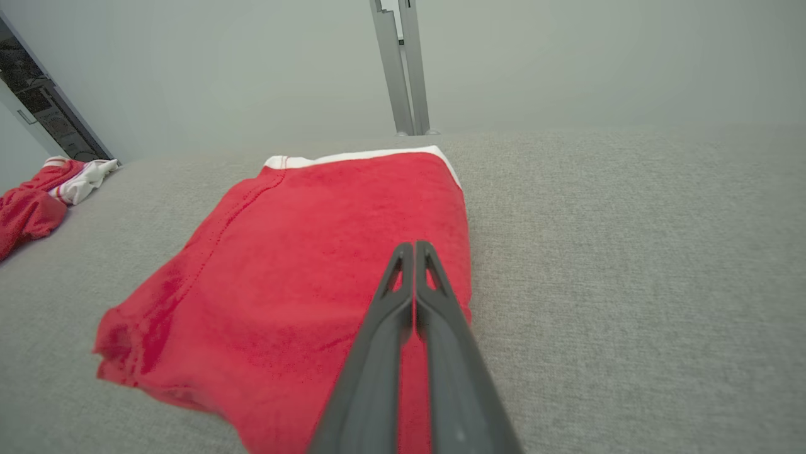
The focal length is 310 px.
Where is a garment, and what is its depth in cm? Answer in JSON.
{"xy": [225, 338], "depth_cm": 12.6}
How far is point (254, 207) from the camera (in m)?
0.18
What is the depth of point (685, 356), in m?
0.14
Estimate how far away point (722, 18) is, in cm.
43.8
